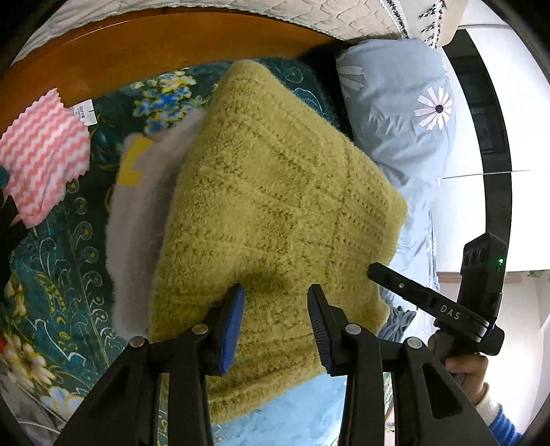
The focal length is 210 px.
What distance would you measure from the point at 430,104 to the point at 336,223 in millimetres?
469

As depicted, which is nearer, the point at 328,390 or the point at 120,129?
the point at 120,129

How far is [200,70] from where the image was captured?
0.755ft

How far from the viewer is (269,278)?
111 mm

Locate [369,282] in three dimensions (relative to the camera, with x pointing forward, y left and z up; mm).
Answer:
(176, -88, -45)

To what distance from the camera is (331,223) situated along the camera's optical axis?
5.32 inches

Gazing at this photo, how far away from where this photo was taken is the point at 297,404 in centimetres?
34.2

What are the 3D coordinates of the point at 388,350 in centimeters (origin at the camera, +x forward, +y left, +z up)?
(6.6, -4.7, -4.8)

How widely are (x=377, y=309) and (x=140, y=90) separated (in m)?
0.38

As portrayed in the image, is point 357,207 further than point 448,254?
No

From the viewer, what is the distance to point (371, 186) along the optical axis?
0.530 ft

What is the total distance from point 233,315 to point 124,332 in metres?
0.11

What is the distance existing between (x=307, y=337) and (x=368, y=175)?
0.14 meters

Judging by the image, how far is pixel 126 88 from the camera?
0.542 ft

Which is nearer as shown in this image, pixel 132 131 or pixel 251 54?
pixel 132 131

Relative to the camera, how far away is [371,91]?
344 mm

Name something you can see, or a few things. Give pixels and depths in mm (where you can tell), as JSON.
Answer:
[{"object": "folded olive-green knitted sweater", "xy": [275, 192], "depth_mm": 103}, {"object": "light blue daisy-print pillow", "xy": [406, 113], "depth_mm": 346}, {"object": "grey fuzzy garment", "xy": [138, 223], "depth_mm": 116}, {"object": "teal floral bedspread", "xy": [62, 257]}]

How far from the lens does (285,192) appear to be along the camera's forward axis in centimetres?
10.7
